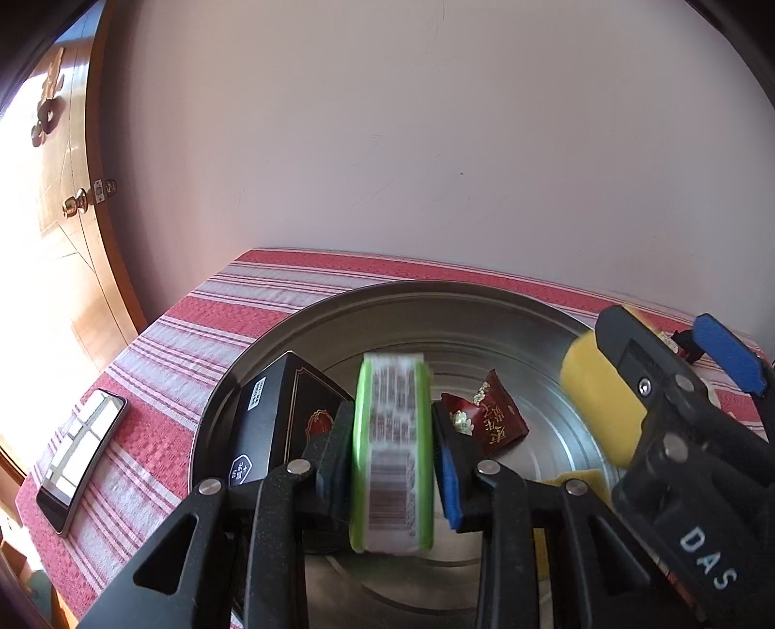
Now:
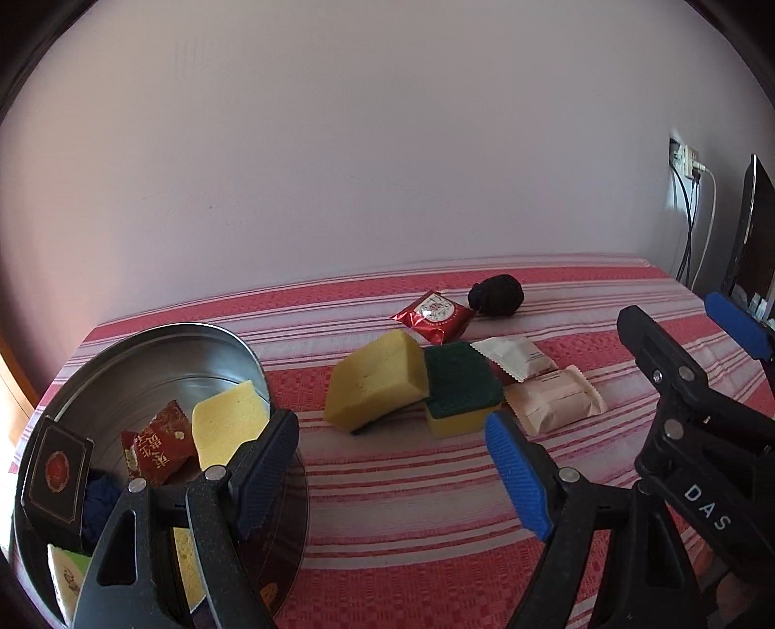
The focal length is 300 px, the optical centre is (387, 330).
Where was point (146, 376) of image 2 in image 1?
[425, 331]
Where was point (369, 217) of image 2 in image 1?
[601, 242]
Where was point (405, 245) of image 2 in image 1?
[617, 275]
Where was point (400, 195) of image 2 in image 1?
[628, 232]
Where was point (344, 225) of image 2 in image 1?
[581, 240]
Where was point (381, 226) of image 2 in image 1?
[607, 252]
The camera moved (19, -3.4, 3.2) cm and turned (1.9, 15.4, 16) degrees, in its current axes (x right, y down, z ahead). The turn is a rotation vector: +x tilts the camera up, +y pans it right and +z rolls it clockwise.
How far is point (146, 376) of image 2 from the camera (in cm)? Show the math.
In image 1: (425, 331)
Lens distortion: too large to triangulate
Estimated depth ~ 20.8 cm
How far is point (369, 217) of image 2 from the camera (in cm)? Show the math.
In image 1: (601, 242)
Lens distortion: too large to triangulate
Estimated depth ~ 38.0 cm
